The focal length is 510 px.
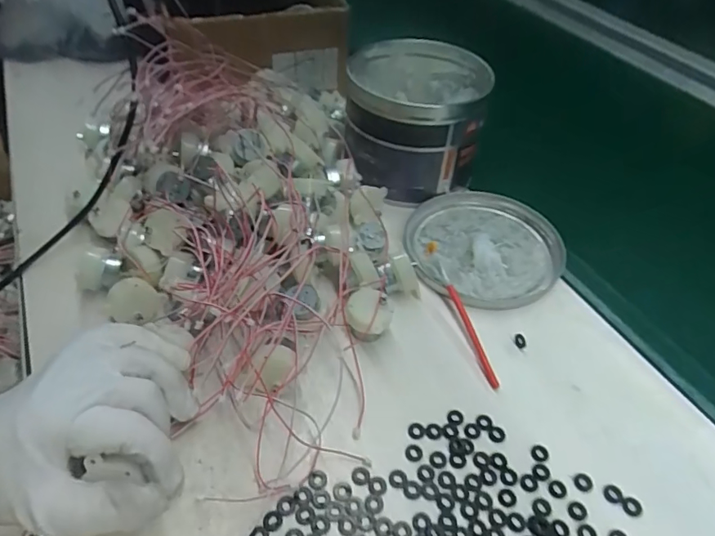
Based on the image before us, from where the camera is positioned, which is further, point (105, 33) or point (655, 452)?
point (105, 33)

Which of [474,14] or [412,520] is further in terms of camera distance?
[474,14]

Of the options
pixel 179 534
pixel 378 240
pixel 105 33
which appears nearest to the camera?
pixel 179 534

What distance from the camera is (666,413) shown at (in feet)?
1.087

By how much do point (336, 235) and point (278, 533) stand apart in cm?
20.4

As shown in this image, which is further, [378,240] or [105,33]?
[105,33]

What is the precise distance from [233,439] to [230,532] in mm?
54

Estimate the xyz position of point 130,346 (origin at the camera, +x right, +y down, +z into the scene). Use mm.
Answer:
(-131, 45, 291)

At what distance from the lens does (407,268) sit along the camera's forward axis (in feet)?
1.261

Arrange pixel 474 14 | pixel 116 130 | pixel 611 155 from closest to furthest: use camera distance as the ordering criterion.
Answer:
pixel 116 130
pixel 474 14
pixel 611 155

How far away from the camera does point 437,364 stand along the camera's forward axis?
350 mm

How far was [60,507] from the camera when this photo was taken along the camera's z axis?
24.1 cm

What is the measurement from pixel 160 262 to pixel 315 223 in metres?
0.118

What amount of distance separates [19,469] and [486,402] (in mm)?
262

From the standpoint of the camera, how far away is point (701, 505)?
289 millimetres

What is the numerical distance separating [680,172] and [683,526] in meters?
1.022

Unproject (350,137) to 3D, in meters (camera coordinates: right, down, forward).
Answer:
(-0.007, -0.117, 0.452)

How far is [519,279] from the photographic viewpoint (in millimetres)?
410

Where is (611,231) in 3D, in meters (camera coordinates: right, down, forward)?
(0.578, -0.083, 1.147)

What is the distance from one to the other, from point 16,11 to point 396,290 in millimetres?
604

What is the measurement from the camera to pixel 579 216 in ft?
3.743

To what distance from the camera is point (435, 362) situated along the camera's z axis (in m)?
0.352

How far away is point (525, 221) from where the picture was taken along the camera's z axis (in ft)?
1.497
